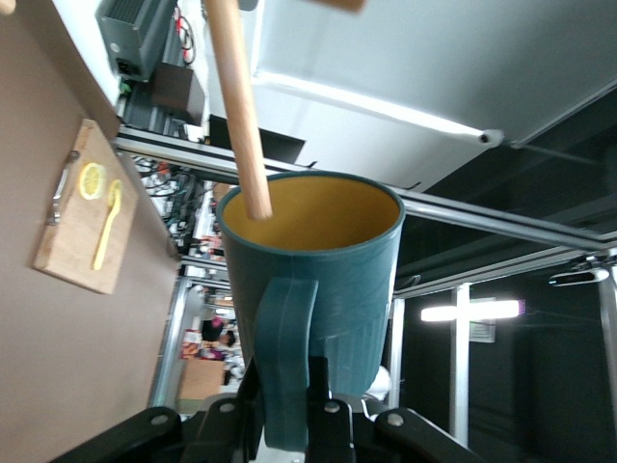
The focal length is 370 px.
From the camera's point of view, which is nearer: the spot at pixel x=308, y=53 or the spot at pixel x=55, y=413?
spot at pixel x=55, y=413
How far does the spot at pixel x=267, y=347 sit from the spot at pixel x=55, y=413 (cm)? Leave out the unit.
76
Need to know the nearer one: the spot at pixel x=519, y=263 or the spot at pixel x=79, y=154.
spot at pixel x=79, y=154
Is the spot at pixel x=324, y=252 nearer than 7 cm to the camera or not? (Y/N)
N.
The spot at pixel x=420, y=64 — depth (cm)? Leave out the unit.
252
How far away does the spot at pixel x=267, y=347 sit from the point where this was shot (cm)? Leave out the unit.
11
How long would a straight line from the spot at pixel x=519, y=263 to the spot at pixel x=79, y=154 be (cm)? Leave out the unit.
113
